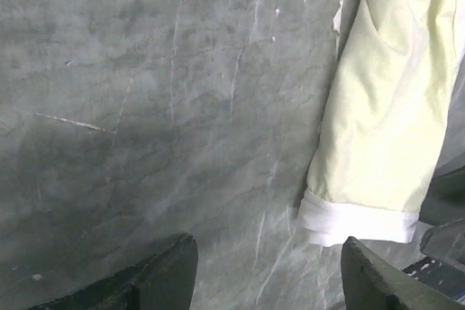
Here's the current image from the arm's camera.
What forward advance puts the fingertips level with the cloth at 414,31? 8 cm
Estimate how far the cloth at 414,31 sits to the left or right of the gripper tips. 6 cm right
